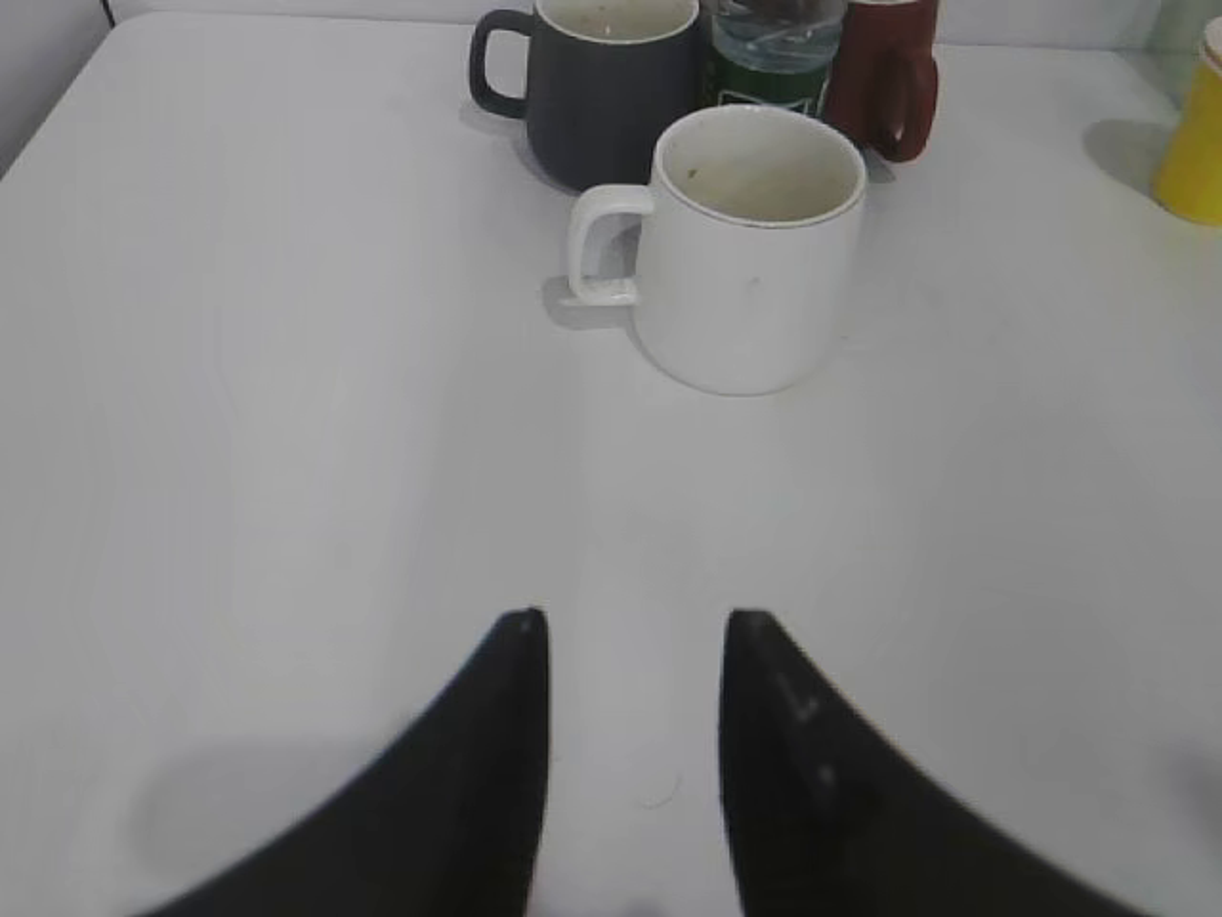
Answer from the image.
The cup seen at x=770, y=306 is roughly 11.1 cm across.
